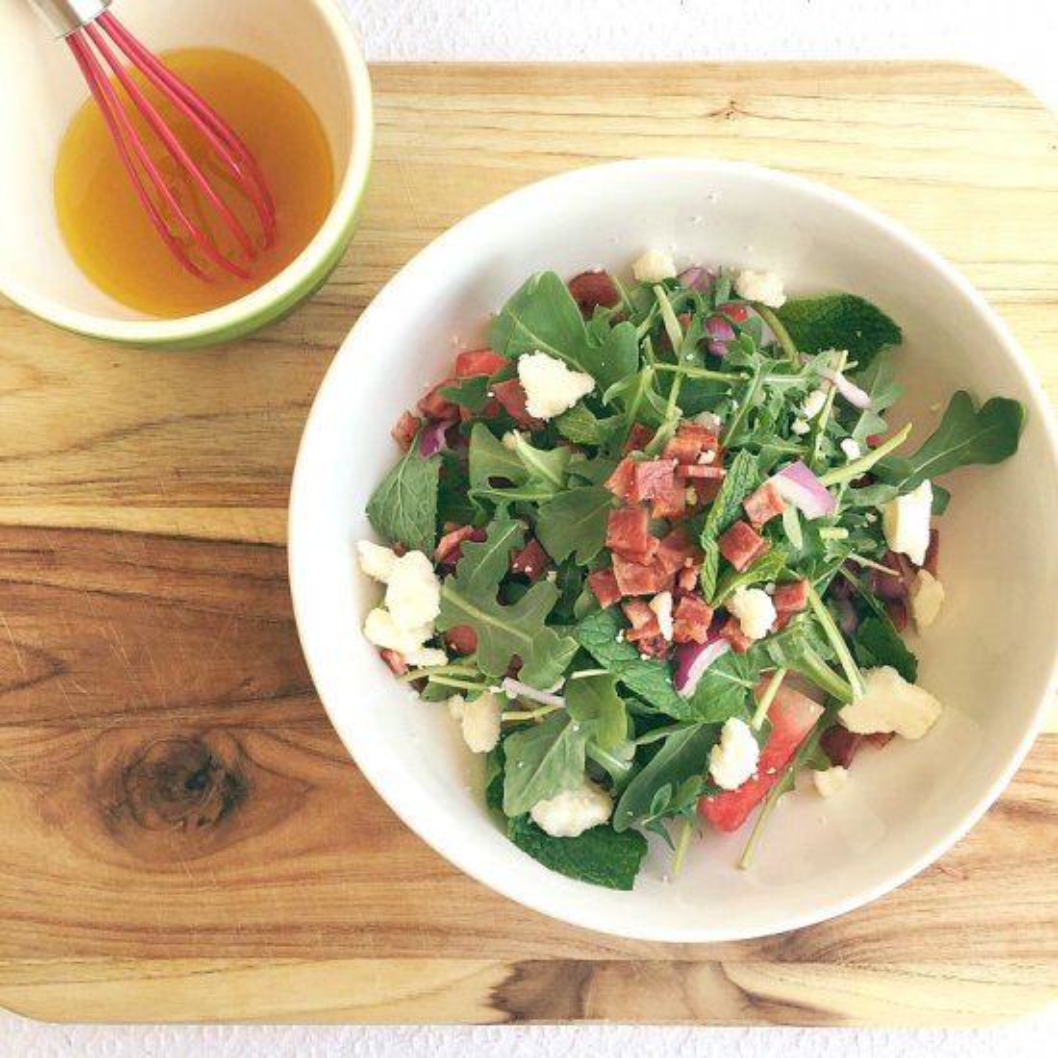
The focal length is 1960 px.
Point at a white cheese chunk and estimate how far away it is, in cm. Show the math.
Position in the image: (891, 706)
Opposite edges: (845, 706), (939, 708)
Size in pixels = √((939 - 845)² + (708 - 706)²) = 94 px
True size ≈ 2.6 cm
Distance = focal length · true size / size in pixels = 1960 · 2.6 / 94 = 54.2 cm
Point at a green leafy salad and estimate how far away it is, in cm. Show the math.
Position in the image: (666, 553)
Opposite edges: (487, 801), (862, 299)
Size in pixels = √((862 - 487)² + (801 - 299)²) = 627 px
True size ≈ 16.6 cm
Distance = focal length · true size / size in pixels = 1960 · 16.6 / 627 = 51.9 cm
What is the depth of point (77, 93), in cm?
56.3
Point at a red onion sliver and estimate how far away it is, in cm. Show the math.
Position in the image: (803, 491)
Opposite edges: (781, 470), (831, 512)
Size in pixels = √((831 - 781)² + (512 - 470)²) = 65 px
True size ≈ 1.7 cm
Distance = focal length · true size / size in pixels = 1960 · 1.7 / 65 = 51.3 cm
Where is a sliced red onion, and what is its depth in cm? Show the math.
Position in the image: (529, 693)
Opposite edges: (501, 683), (564, 705)
Size in pixels = √((564 - 501)² + (705 - 683)²) = 67 px
True size ≈ 1.8 cm
Distance = focal length · true size / size in pixels = 1960 · 1.8 / 67 = 52.7 cm
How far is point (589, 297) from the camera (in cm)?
55.0
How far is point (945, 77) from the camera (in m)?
0.579
